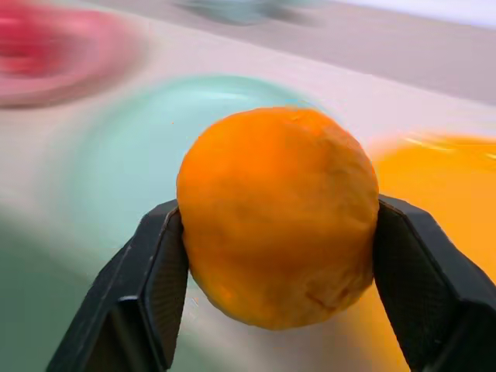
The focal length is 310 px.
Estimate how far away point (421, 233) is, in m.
0.07
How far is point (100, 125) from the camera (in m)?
0.25
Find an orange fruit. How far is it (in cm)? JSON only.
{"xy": [277, 226], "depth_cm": 7.1}
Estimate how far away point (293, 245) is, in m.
0.07
